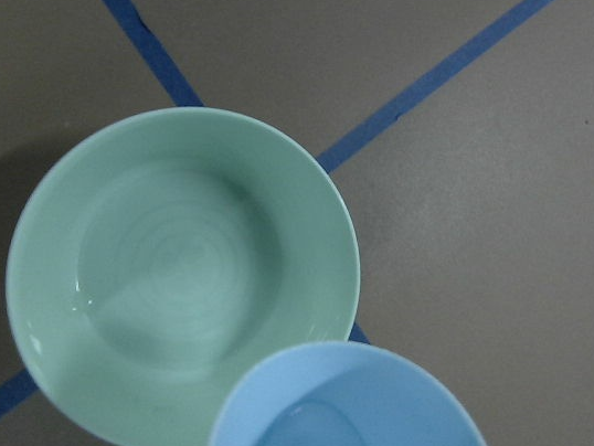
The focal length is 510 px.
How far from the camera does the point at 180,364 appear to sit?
0.218 metres

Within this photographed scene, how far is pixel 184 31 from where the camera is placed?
22.0cm

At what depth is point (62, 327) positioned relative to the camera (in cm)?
19.4

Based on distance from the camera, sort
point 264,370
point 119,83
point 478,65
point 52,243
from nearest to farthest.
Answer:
1. point 264,370
2. point 52,243
3. point 119,83
4. point 478,65

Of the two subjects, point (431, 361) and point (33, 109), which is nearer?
point (33, 109)

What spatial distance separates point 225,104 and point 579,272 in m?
0.235

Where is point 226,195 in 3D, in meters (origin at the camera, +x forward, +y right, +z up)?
(0.226, -0.031, 0.012)

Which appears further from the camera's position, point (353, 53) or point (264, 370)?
point (353, 53)

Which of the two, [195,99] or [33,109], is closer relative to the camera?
[33,109]

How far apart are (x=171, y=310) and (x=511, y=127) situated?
0.208 m

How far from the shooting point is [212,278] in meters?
0.228

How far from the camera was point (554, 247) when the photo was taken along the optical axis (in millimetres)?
303

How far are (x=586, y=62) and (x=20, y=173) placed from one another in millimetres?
308

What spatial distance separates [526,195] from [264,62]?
168 mm

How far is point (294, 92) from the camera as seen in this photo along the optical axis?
0.240 meters

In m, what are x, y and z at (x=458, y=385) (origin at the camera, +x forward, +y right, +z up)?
(0.286, 0.090, -0.091)

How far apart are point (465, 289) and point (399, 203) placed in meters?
0.065

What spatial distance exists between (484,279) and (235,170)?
0.157 meters

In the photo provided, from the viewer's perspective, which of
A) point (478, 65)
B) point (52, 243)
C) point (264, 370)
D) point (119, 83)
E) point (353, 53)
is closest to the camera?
point (264, 370)

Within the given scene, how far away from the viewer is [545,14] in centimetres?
28.9

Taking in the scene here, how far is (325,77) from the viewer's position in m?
0.245

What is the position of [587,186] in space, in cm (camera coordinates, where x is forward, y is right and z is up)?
(31.0, 17.6, 2.2)

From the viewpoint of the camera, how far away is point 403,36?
10.17 inches
